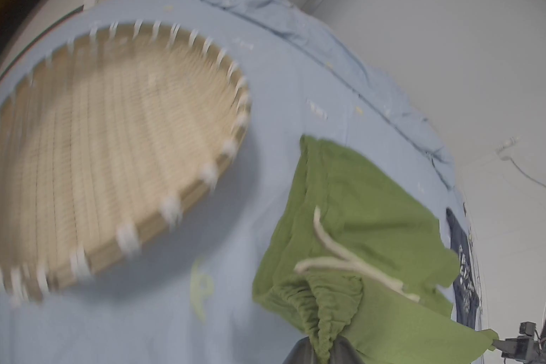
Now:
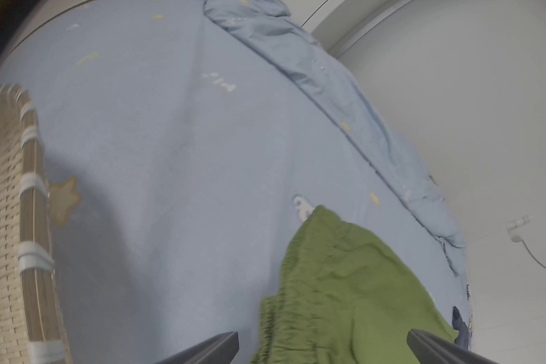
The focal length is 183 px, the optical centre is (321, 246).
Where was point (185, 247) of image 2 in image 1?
[260, 111]
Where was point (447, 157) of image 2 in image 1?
[432, 91]
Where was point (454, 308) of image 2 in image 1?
[447, 209]
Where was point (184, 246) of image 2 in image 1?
[259, 110]
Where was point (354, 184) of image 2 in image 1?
[342, 99]
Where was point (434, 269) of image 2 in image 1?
[421, 171]
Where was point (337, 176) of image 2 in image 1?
[329, 94]
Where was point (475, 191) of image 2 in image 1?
[464, 121]
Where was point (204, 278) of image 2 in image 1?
[272, 122]
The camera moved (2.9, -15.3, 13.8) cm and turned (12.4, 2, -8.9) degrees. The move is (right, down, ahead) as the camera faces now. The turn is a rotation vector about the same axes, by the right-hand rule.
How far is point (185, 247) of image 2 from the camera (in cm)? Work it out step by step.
Same point in image 1: (260, 111)
Lens distortion: too large to triangulate
Depth by eye: about 11.1 cm
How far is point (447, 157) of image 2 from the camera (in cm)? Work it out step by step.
Same point in image 1: (432, 91)
Lens distortion: too large to triangulate
Depth by eye: about 117.8 cm
